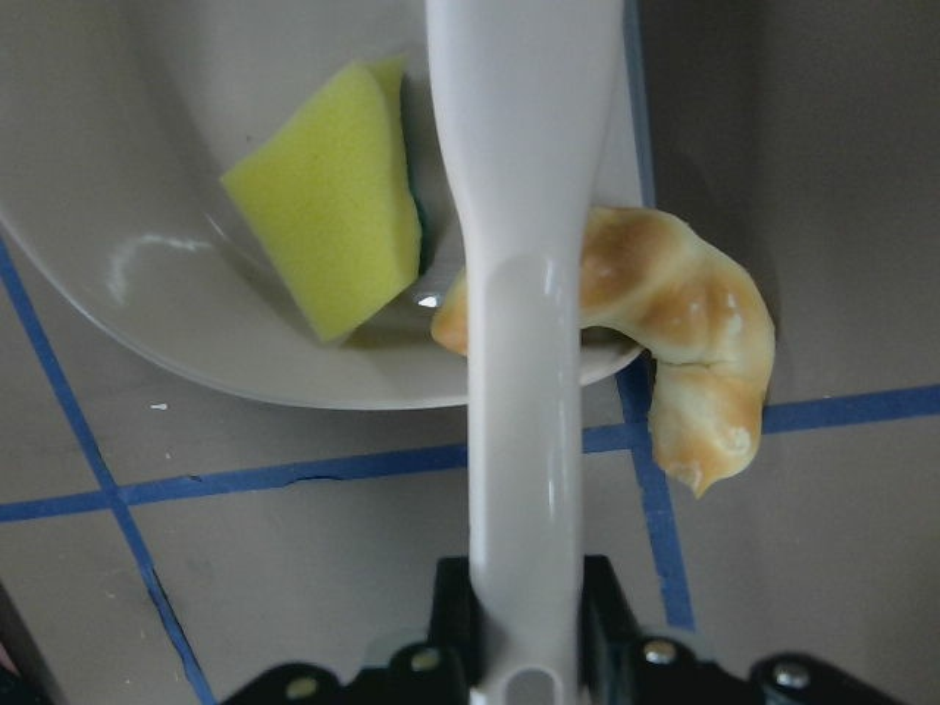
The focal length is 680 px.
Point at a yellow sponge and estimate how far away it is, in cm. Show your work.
Pixel: (320, 194)
Edge pixels: (302, 106), (412, 281)
Apparent size = √((412 − 302)² + (281 − 106)²) = 207 px
Physical size ≈ 5.9 cm
Depth = focal length × physical size ÷ apparent size = 680 × 5.9 ÷ 207 = 19.4 cm
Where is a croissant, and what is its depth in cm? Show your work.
Pixel: (657, 285)
Edge pixels: (616, 209), (753, 459)
Apparent size = √((753 − 616)² + (459 − 209)²) = 285 px
Physical size ≈ 8.4 cm
Depth = focal length × physical size ÷ apparent size = 680 × 8.4 ÷ 285 = 20.0 cm
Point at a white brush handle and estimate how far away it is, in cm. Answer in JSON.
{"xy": [520, 66], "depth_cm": 11.2}
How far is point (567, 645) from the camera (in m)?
0.13
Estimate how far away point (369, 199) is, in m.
0.20
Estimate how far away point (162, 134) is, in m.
0.23
